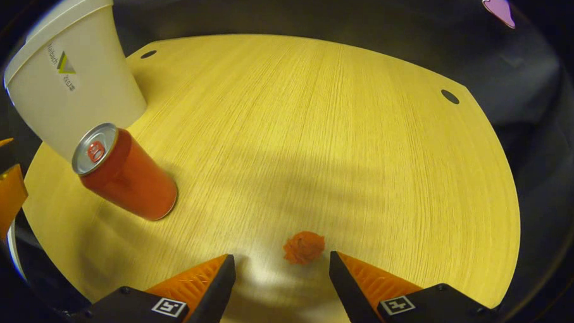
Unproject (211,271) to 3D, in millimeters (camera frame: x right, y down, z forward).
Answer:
(-50, 83, 110)

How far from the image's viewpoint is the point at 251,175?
213mm

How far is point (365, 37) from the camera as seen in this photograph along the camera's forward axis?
395 mm

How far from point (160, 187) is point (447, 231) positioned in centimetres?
32.2

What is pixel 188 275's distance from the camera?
0.329 feet

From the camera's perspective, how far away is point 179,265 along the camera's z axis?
15.4 centimetres

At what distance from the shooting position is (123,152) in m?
0.105

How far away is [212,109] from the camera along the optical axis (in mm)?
267

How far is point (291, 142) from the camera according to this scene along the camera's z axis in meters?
0.240

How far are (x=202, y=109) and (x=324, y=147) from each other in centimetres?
18.3

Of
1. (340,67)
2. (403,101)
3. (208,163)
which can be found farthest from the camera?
(340,67)

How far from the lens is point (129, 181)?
0.116m

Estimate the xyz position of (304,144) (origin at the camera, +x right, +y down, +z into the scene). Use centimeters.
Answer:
(2.0, -2.2, 23.8)

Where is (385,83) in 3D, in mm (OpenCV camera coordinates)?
(188, -170, 331)

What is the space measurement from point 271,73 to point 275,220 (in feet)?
0.899

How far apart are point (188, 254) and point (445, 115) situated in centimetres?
47.7

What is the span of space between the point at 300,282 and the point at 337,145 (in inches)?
6.91

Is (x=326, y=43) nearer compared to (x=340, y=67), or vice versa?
(x=340, y=67)

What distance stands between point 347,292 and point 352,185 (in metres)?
0.135

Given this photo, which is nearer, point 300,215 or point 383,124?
point 300,215

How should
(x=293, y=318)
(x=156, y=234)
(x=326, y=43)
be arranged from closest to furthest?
(x=293, y=318)
(x=156, y=234)
(x=326, y=43)

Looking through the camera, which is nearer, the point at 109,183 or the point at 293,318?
the point at 109,183

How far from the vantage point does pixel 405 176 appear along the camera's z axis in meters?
0.219
